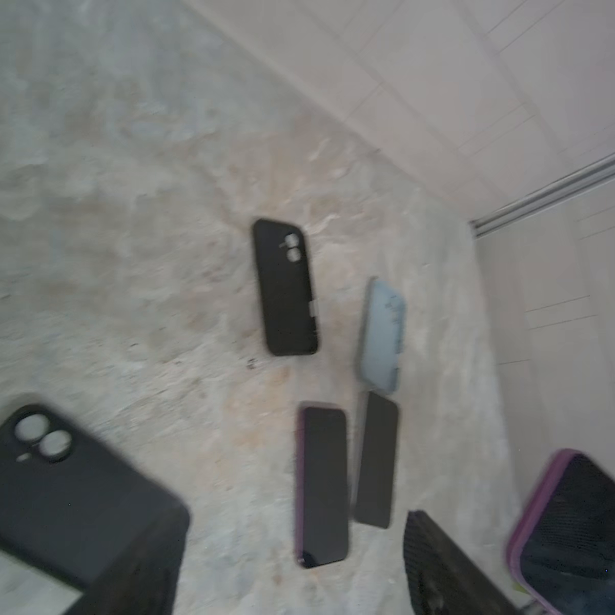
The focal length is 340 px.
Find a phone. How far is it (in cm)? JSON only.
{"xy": [282, 252], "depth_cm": 41.2}
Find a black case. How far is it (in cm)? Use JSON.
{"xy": [63, 513], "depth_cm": 23.7}
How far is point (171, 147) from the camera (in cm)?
35.6
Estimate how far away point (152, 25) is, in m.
0.38
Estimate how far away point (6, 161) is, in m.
0.26
